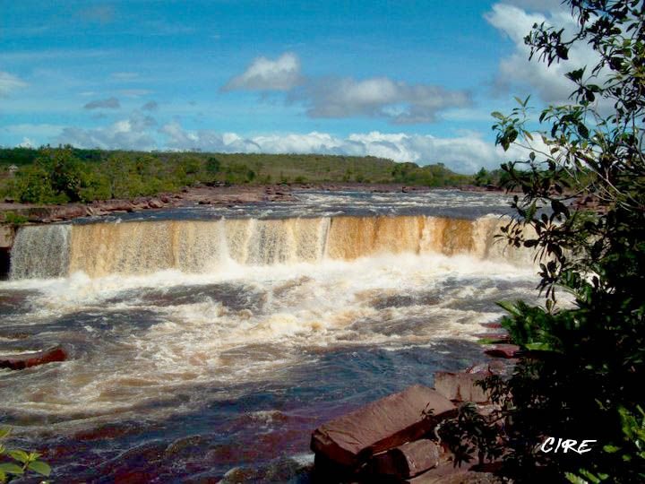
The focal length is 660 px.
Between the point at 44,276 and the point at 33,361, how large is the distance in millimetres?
8851

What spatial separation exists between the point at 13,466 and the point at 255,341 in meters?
10.1

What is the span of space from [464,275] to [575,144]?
1460 cm

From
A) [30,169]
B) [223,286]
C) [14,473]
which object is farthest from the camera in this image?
[30,169]

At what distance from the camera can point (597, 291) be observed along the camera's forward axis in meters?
2.70

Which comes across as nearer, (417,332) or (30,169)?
(417,332)

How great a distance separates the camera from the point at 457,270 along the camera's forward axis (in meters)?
18.1

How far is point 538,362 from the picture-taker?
9.06 feet

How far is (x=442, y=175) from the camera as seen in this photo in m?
50.0

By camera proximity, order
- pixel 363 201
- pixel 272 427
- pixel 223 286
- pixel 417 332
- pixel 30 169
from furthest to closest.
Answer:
pixel 363 201 > pixel 30 169 > pixel 223 286 > pixel 417 332 > pixel 272 427

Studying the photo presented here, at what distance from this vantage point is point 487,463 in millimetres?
4953

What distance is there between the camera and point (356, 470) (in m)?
5.74

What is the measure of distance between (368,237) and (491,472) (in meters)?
14.7

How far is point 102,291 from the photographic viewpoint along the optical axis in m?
16.8

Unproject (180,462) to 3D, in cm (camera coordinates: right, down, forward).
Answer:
(-147, 227, 681)

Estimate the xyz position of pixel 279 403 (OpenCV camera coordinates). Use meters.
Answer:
(-0.55, 2.07, 8.46)

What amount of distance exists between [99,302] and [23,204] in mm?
10631

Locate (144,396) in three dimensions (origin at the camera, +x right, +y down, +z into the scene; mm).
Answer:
(-2389, 2076, 8859)

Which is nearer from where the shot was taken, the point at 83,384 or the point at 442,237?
the point at 83,384

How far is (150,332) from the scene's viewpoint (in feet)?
41.2

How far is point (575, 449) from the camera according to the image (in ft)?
8.58

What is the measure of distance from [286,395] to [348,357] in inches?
84.3

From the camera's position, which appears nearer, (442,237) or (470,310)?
(470,310)
